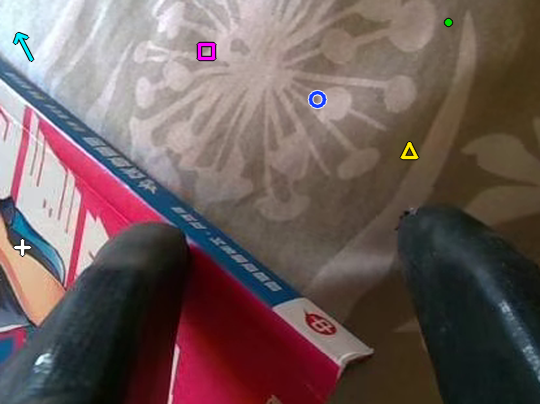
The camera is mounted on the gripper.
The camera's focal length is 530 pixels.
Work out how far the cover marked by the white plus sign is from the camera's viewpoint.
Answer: 0.150 m
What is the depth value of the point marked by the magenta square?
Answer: 0.133 m
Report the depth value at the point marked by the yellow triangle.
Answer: 0.117 m
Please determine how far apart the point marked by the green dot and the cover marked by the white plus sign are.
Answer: 0.127 m
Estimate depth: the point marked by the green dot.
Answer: 0.113 m
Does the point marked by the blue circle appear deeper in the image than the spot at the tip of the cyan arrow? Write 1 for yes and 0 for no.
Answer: 0
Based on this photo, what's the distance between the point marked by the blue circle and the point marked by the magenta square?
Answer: 0.034 m
